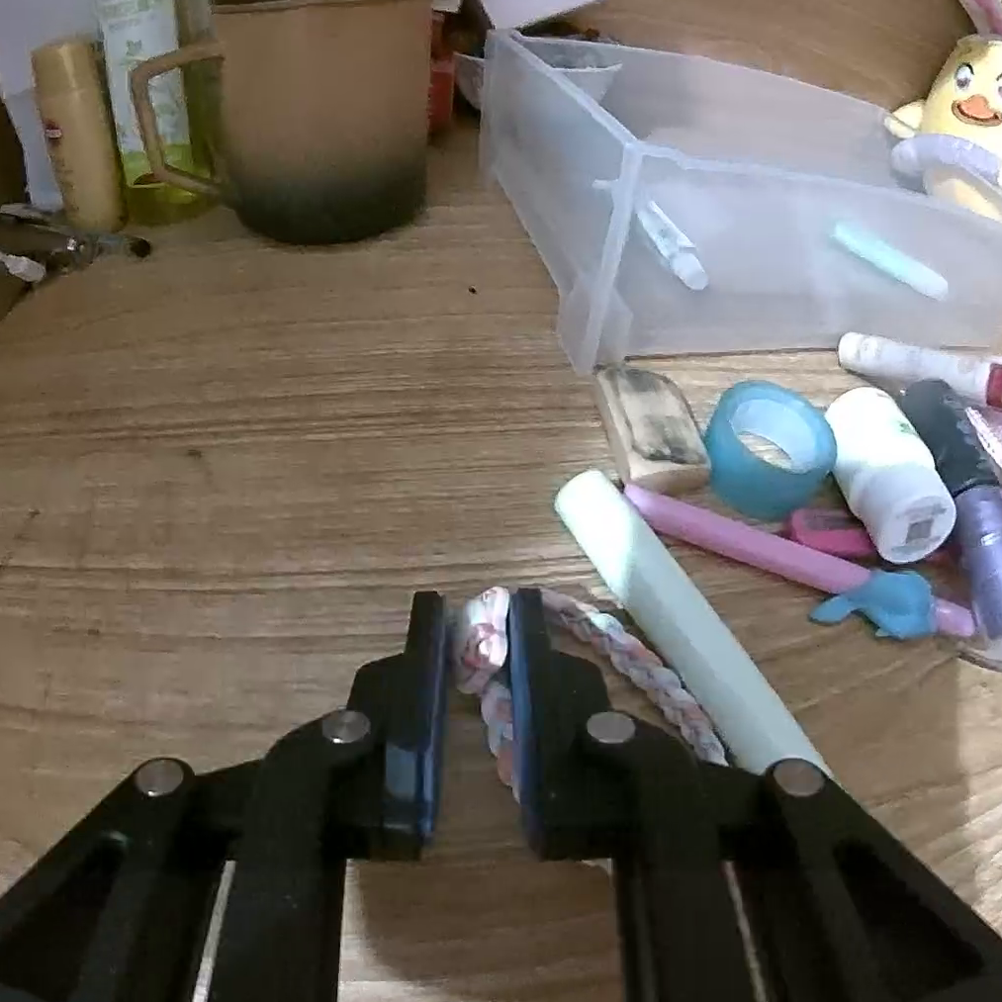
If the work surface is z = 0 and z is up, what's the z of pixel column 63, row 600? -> roughly 0.0 centimeters
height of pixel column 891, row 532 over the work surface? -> roughly 2.2 centimeters
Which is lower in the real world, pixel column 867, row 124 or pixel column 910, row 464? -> pixel column 910, row 464
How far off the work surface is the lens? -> roughly 12.6 centimeters
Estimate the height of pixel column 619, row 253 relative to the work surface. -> roughly 4.5 centimeters
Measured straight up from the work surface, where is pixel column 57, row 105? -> roughly 7.5 centimeters
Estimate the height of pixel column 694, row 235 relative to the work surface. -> roughly 5.1 centimeters
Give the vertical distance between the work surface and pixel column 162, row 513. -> roughly 0.0 centimeters
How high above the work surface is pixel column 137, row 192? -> roughly 2.0 centimeters
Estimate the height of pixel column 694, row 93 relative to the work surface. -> roughly 5.7 centimeters
